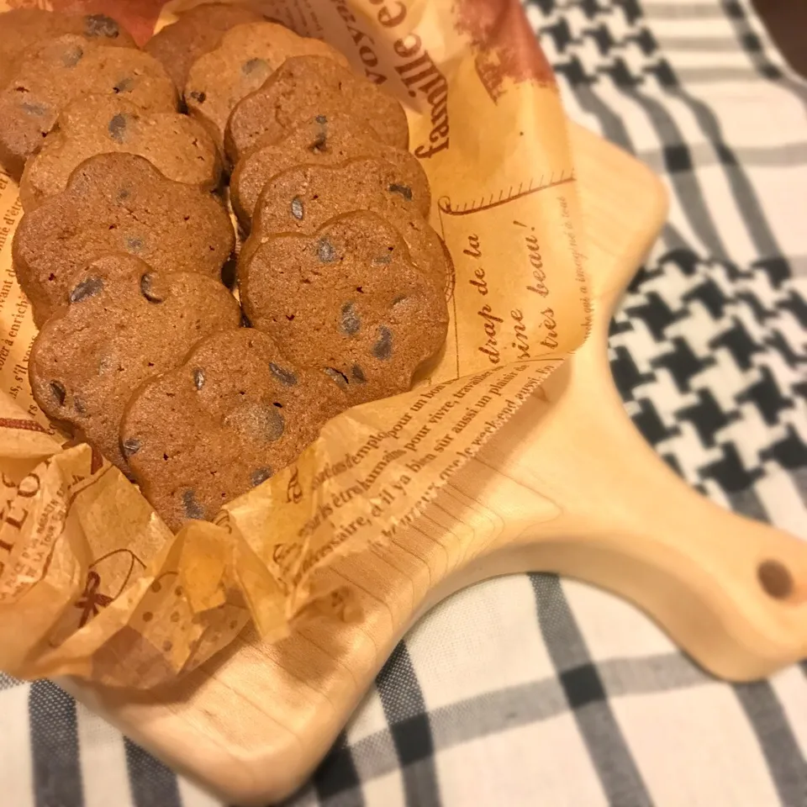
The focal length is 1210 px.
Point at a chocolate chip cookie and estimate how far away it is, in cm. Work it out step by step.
Pixel: (223, 424)
Opposite edges: (135, 477), (317, 371)
Apparent size = sqrt((317 - 135)^2 + (477 - 371)^2) = 211 px
Actual size ≈ 5.5 cm
Distance = focal length * actual size / apparent size = 1210 * 5.5 / 211 = 31.5 cm
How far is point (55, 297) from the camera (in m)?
0.331
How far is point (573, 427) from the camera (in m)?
0.346
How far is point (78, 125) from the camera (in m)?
0.344
